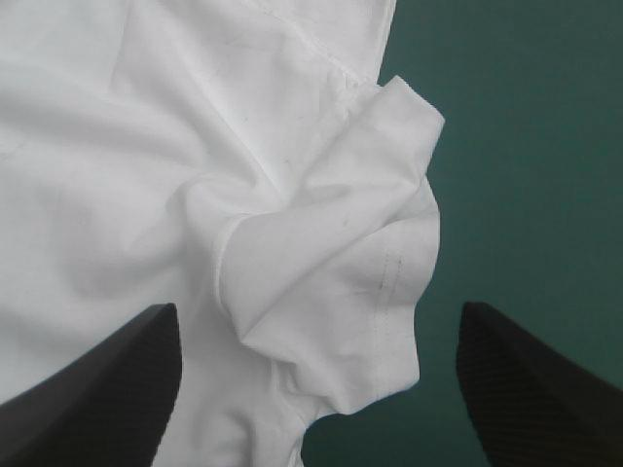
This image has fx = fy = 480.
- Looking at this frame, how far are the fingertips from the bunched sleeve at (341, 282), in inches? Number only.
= 3.9
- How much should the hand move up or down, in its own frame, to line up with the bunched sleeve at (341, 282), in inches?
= down 1.4
